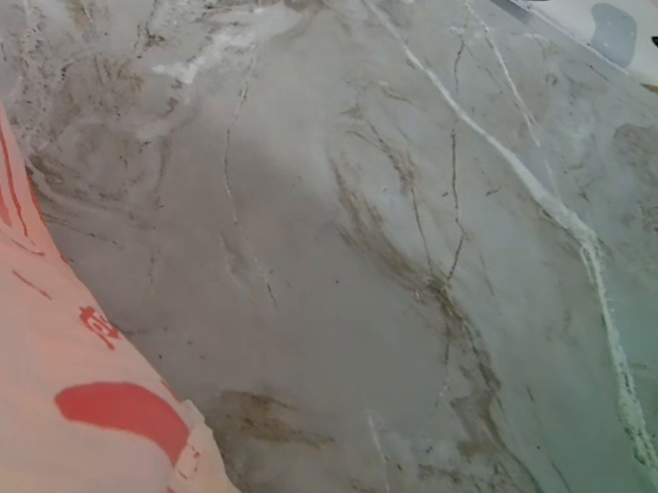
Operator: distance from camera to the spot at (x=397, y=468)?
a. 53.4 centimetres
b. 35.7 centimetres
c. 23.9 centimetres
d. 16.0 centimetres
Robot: b
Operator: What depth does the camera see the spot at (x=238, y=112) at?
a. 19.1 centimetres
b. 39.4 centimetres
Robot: b
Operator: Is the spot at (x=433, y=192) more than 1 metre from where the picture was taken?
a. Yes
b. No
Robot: b
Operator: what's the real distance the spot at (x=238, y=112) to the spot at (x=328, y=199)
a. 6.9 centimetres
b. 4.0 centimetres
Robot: a
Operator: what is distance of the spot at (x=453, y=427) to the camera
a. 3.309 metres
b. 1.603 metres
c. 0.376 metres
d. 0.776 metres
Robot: c
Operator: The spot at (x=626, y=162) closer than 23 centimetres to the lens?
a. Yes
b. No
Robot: b
